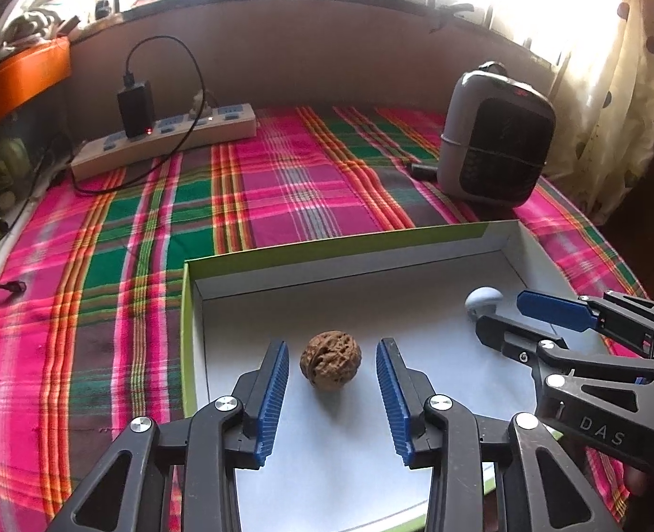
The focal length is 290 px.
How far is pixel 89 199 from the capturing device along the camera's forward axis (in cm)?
23.6

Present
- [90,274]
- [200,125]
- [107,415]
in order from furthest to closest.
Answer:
1. [200,125]
2. [90,274]
3. [107,415]

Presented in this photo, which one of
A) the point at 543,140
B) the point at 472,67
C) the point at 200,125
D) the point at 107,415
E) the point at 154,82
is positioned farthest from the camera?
the point at 472,67

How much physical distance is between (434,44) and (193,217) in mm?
513

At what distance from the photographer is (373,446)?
12.0 cm

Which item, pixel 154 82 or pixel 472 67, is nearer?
pixel 154 82

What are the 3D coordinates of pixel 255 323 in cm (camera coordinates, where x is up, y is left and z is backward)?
(-3.2, 4.0, -16.1)

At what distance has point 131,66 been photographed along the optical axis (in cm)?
31.1

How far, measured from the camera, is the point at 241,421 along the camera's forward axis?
7.4cm

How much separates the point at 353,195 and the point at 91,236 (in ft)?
0.798

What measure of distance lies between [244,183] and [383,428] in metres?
0.229

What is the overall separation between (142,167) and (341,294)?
279 millimetres

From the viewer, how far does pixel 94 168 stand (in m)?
0.264

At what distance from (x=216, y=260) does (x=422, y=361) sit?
126mm

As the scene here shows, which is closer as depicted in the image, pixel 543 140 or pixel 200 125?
pixel 543 140

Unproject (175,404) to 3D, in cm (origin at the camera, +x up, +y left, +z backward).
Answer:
(-7.1, 7.9, -12.5)

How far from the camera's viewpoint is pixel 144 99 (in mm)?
260

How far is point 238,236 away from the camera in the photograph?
8.16 inches

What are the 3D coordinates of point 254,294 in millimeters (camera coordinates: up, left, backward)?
(-17, 44, -173)

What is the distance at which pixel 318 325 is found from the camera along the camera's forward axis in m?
0.163

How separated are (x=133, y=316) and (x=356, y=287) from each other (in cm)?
14.6

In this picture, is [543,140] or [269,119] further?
[269,119]

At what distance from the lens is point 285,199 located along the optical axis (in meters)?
0.243
